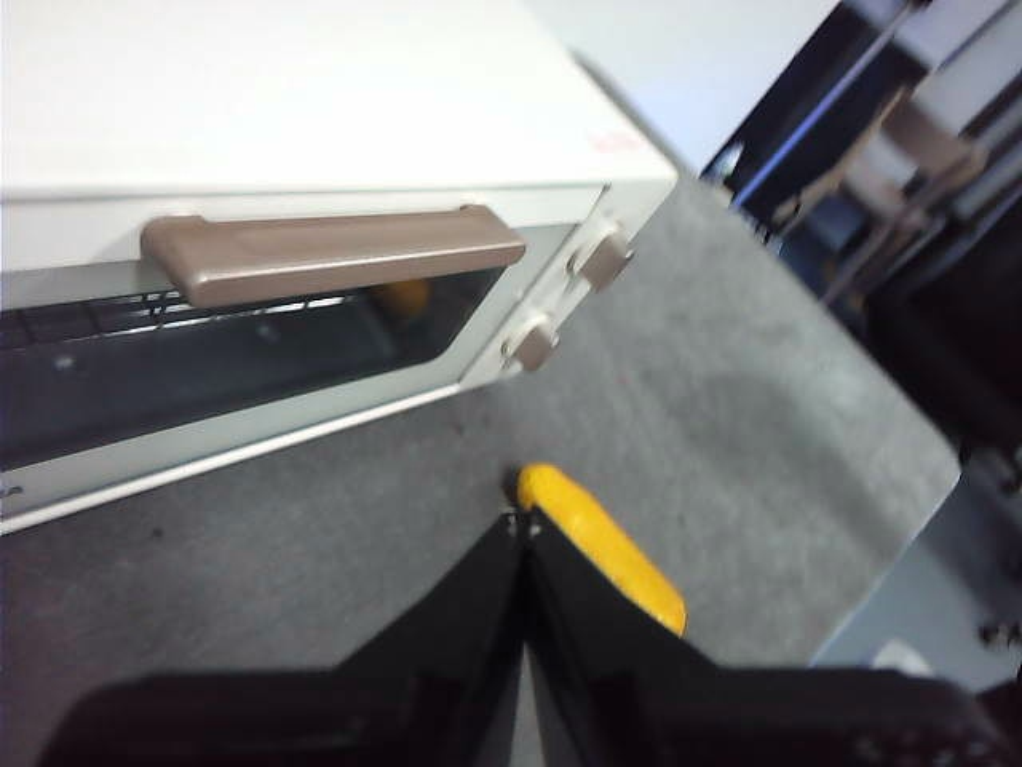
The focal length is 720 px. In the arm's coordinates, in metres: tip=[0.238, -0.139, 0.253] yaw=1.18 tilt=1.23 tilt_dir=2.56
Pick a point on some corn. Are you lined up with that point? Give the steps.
Corn: at (599, 545)
Going straight down, the gripper lands: below the picture
Gap right in the picture ≈ 0.161 m
Gap up in the picture ≈ 0.183 m
Picture right, in the arm's axes = (cos(yaw), sin(yaw)) = (cos(1.18), sin(1.18)) = (0.381, 0.925)
Picture up, in the arm's axes = (-sin(yaw), cos(yaw)) = (-0.925, 0.381)
Move = gap right × picture right + gap up × picture up = 0.161 × (0.381, 0.925) + 0.183 × (-0.925, 0.381) = (-0.108, 0.219) m
New position = tip + move = (0.238, -0.139) + (-0.108, 0.219) = (0.130, 0.080) m
Distance to move = √((-0.108)² + 0.219²) = 0.244 m
Lined up (within 0.02 m)? 0.244 ≥ 0.02, so no
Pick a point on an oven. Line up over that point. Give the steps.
Oven: at (289, 96)
Going straight down, the gripper lands: below the picture
Gap right in the picture ≈ -0.075 m
Gap up in the picture ≈ 0.180 m
Picture right, in the arm's axes = (cos(yaw), sin(yaw)) = (cos(1.18), sin(1.18)) = (0.381, 0.925)
Picture up, in the arm's axes = (-sin(yaw), cos(yaw)) = (-0.925, 0.381)
Move = gap right × picture right + gap up × picture up = -0.075 × (0.381, 0.925) + 0.180 × (-0.925, 0.381) = (-0.195, -0.001) m
New position = tip + move = (0.238, -0.139) + (-0.195, -0.001) = (0.043, -0.140) m
Distance to move = √((-0.195)² + (-0.001)²) = 0.195 m
Lined up to begin with (within 0.02 m)? 0.195 ≥ 0.02, so no
